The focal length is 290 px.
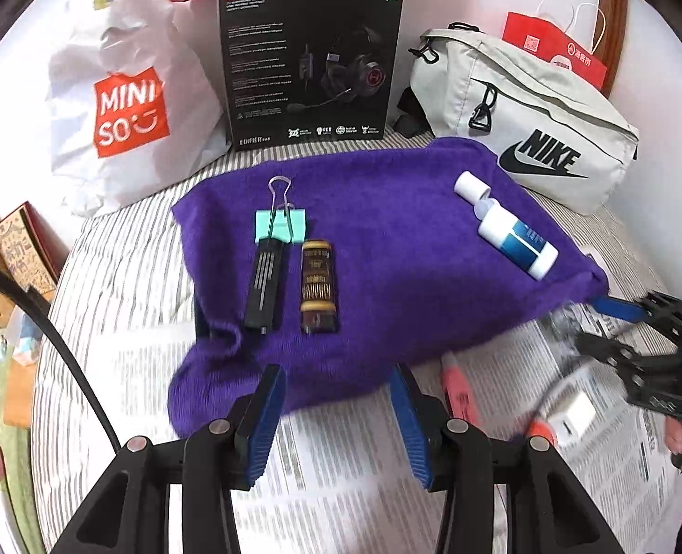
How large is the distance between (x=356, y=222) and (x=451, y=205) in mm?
110

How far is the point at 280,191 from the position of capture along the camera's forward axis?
0.22 metres

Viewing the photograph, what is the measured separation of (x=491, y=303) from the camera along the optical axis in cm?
20.9

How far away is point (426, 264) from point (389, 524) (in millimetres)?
192

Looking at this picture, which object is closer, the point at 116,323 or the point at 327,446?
the point at 327,446

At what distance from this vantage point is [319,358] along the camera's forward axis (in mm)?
176

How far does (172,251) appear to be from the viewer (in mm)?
235

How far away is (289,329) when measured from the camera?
188mm

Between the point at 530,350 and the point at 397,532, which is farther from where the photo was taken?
the point at 530,350

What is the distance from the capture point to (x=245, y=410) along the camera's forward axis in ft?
0.27

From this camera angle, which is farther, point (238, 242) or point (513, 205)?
point (513, 205)

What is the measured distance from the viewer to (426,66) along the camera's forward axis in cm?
31.9

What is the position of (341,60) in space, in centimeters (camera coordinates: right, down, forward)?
(0.1, -26.5, 27.6)

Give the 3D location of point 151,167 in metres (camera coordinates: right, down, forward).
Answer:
(-0.208, -0.126, 0.250)

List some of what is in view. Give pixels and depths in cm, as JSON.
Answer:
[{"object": "white-and-blue plastic bottle", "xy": [517, 243], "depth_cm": 21.8}, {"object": "brown patterned tube", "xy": [318, 292], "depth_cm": 19.5}, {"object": "purple fleece towel", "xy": [389, 273], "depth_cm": 22.1}, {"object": "slim black ribbed stick", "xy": [264, 285], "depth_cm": 19.6}, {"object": "mint-green binder clip", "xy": [280, 222], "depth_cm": 23.0}]

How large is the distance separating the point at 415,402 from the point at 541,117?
1.276 feet

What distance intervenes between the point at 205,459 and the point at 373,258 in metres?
0.19

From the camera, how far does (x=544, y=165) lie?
0.966 ft
